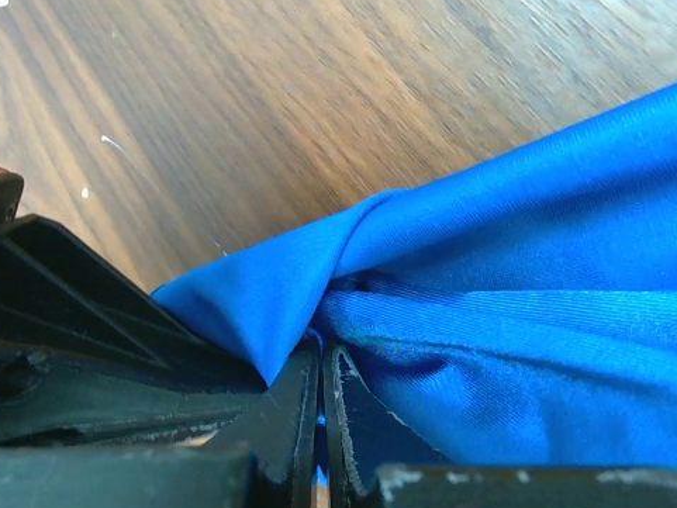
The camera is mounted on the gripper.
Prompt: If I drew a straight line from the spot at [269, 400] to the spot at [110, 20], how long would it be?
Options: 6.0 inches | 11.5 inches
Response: 6.0 inches

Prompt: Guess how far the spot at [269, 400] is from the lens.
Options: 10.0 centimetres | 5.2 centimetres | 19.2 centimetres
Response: 10.0 centimetres

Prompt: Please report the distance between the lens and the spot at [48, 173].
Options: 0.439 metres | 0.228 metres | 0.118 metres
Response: 0.228 metres

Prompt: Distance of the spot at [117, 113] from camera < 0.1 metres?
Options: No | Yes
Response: No

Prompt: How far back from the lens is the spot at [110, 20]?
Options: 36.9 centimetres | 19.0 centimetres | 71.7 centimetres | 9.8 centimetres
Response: 19.0 centimetres

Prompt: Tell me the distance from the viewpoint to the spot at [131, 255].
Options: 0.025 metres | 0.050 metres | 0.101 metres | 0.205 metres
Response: 0.205 metres

